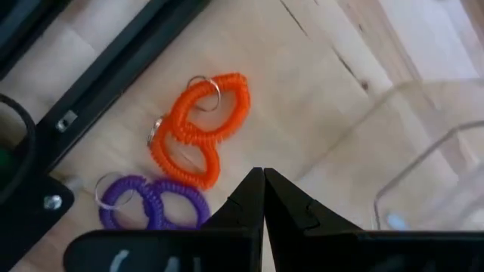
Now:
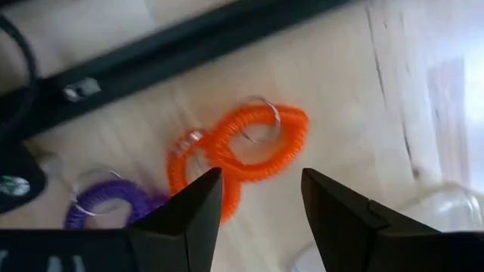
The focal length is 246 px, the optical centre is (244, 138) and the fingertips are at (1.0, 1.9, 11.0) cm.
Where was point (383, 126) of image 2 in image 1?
[315, 57]
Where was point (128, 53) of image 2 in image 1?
[85, 82]
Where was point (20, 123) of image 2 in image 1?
[37, 160]
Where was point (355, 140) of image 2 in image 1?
[295, 78]
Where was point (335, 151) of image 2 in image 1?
[282, 92]
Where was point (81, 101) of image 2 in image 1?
[68, 129]
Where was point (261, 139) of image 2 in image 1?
[216, 106]
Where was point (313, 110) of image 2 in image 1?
[247, 69]
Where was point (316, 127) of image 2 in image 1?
[255, 81]
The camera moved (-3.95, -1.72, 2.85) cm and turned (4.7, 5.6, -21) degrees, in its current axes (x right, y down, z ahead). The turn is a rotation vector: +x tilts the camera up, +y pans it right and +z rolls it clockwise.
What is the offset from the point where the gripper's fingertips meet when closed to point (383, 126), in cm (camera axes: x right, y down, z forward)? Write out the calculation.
Match in image 1: (315, 57)
Lens distortion: small
Without the rotation = (315, 57) rotated by (-4.7, -5.6, 21) degrees = (308, 105)
Disparity in x = 308 − 383 = -75 px
Pixels from centre = 308 − 244 = 64 px
Depth = (focal length × move right − pixels from centre × move ahead) / disparity = (246 × (-3.95) − 64 × 2.85) / (-75) = (-971.7 − 182.4) / (-75) = -1154.1 / (-75) = 15.4 cm
Right of the camera ≈ 8.9 cm
Down from the camera ≈ -0.7 cm
From the fingertips = (right, down, depth) − fingertips = (8.9, -0.7, 15.4) − (1.0, 1.9, 11.0) = (7.9, -2.6, 4.4) cm
Between the fingers? no
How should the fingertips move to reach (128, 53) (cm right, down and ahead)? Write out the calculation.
Match in image 1: (85, 82)
Lens distortion: small
Without the rotation = (85, 82) rotated by (-4.7, -5.6, 21) degrees = (83, 40)
Disparity in x = 83 − 128 = -45 px
Pixels from centre = 83 − 244 = -161 px
Depth = (focal length × move right − pixels from centre × move ahead) / disparity = (246 × (-3.95) − (-161) × 2.85) / (-45) = (-971.7 − (-458.85)) / (-45) = -512.85 / (-45) = 11.4 cm
Right of the camera = (x − centre x) × depth / focal length = (128 − 244) × 11.4 / 246 = -5.4 cm
Down from the camera = (y − centre y) × depth / focal length = (53 − 138) × 11.4 / 246 = -3.9 cm
From the fingertips = (right, down, depth) − fingertips = (-5.4, -3.9, 11.4) − (1.0, 1.9, 11.0) = (-6.4, -5.8, 0.4) cm
Between the fingers? no
